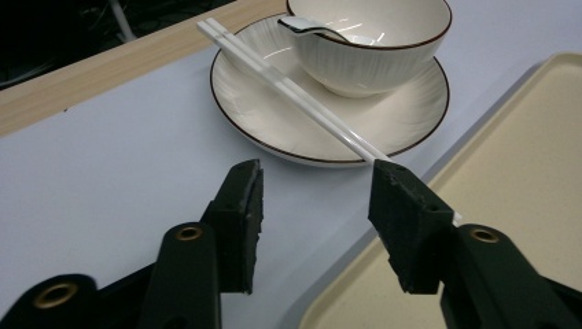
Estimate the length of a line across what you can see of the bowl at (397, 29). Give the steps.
Physical span: about 9.4 cm
Edge pixels: (294, 48), (437, 48)
Span in the image = 437 - 294 = 143 px
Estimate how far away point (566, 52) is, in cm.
28.2
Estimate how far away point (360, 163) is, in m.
0.182
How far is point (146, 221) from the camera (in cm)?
19.1
